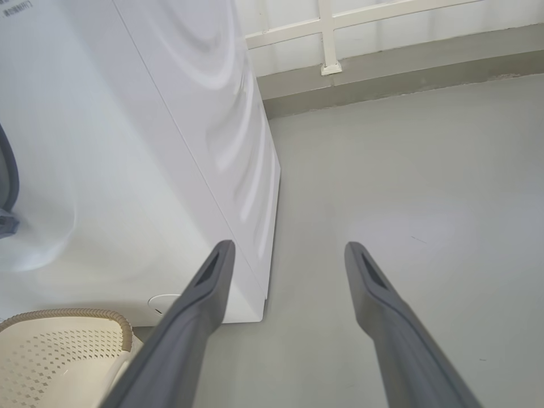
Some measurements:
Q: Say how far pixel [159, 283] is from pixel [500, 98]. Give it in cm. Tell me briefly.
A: A string stretched from pixel [159, 283] to pixel [500, 98] would measure 89.2 centimeters.
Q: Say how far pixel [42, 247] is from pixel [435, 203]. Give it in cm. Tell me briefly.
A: A string stretched from pixel [42, 247] to pixel [435, 203] would measure 62.5 centimeters.
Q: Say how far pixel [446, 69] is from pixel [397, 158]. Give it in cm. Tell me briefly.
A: A string stretched from pixel [446, 69] to pixel [397, 158] would measure 38.5 centimeters.
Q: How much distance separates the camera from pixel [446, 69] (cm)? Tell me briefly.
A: Measured from the camera, pixel [446, 69] is 77.2 centimeters away.
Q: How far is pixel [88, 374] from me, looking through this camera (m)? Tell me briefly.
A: The z-distance from the camera to pixel [88, 374] is 0.469 meters.
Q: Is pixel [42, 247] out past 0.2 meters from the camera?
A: yes
